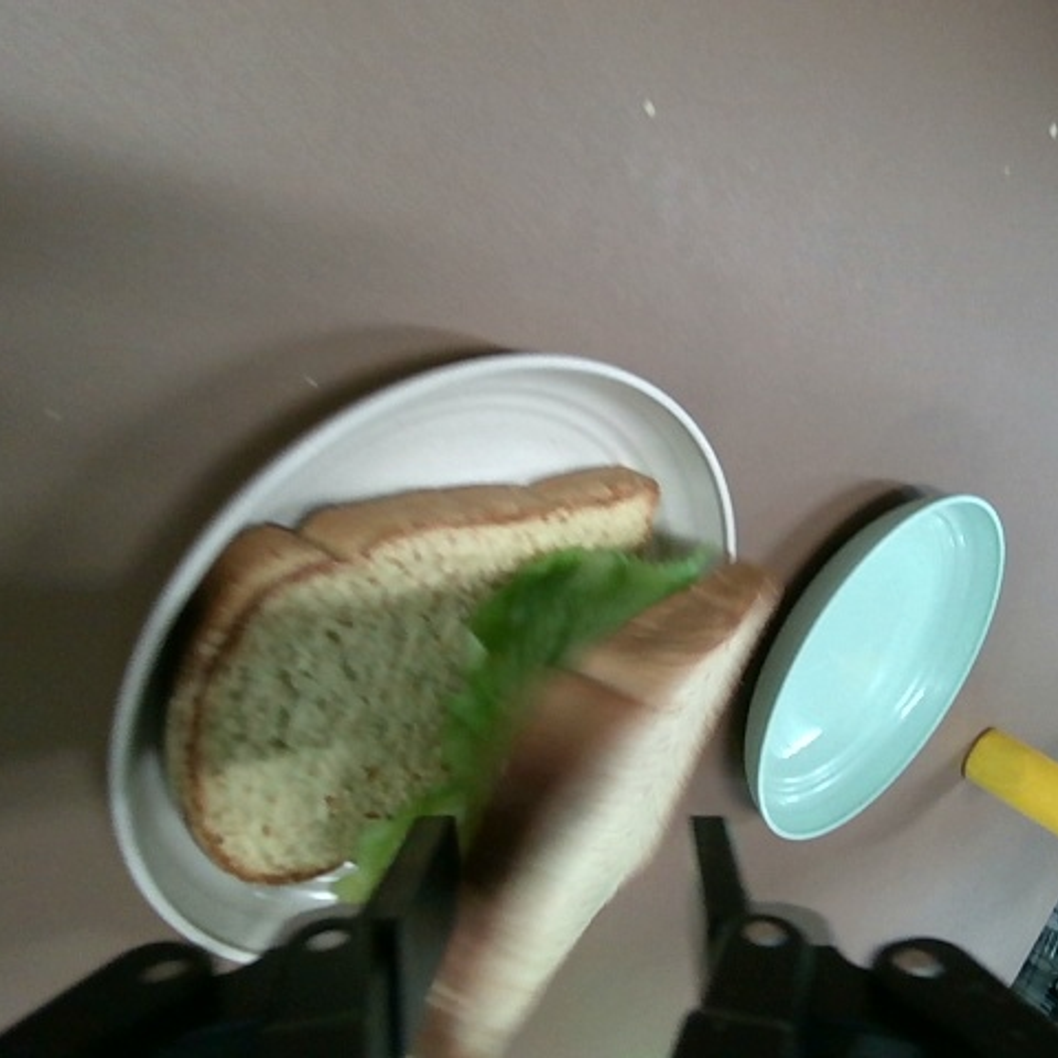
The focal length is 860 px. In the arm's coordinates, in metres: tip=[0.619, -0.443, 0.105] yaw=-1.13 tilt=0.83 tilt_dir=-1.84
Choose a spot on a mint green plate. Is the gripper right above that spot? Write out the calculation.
Mint green plate: at (871, 662)
Where the gripper would land: (570, 861)
Offset right in the picture ≈ 0.268 m
Offset up in the picture ≈ -0.176 m (as if seen from straight overhead; perspective puts the point's pixel above the landing spot)
Picture right, in the arm's axes = (cos(yaw), sin(yaw)) = (cos(-1.13), sin(-1.13)) = (0.427, -0.904)
Picture up, in the arm's axes = (-sin(yaw), cos(yaw)) = (0.904, 0.427)
Move = offset right · picture right + offset up · picture up = 0.268 · (0.427, -0.904) + (-0.176) · (0.904, 0.427) = (-0.045, -0.317) m
New position = tip + move = (0.619, -0.443) + (-0.045, -0.317) = (0.574, -0.760) m
Distance to move = √((-0.045)² + (-0.317)²) = 0.320 m
Lined up (within 0.02 m)? 0.320 ≥ 0.02, so no
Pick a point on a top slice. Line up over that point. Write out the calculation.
Top slice: at (618, 748)
Where the gripper would land: (570, 861)
Offset right in the picture ≈ 0.009 m
Offset up in the picture ≈ 0.030 m
Picture right, in the arm's axes = (cos(yaw), sin(yaw)) = (cos(-1.13), sin(-1.13)) = (0.427, -0.904)
Picture up, in the arm's axes = (-sin(yaw), cos(yaw)) = (0.904, 0.427)
Move = offset right · picture right + offset up · picture up = 0.009 · (0.427, -0.904) + 0.030 · (0.904, 0.427) = (0.031, 0.005) m
New position = tip + move = (0.619, -0.443) + (0.031, 0.005) = (0.650, -0.438) m
Distance to move = √(0.031² + 0.005²) = 0.031 m
Lined up to begin with (within 0.02 m)? 0.031 ≥ 0.02, so no
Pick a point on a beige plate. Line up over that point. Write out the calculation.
Beige plate: at (463, 428)
Where the gripper would land: (570, 861)
Offset right in the picture ≈ 0.042 m (as if seen from straight overhead; perspective puts the point's pixel left of the landing spot)
Offset up in the picture ≈ 0.041 m
Picture right, in the arm's axes = (cos(yaw), sin(yaw)) = (cos(-1.13), sin(-1.13)) = (0.427, -0.904)
Picture up, in the arm's axes = (-sin(yaw), cos(yaw)) = (0.904, 0.427)
Move = offset right · picture right + offset up · picture up = 0.042 · (0.427, -0.904) + 0.041 · (0.904, 0.427) = (0.055, -0.020) m
New position = tip + move = (0.619, -0.443) + (0.055, -0.020) = (0.674, -0.463) m
Distance to move = √(0.055² + (-0.020)²) = 0.059 m
Lined up to begin with (within 0.02 m)? 0.059 ≥ 0.02, so no
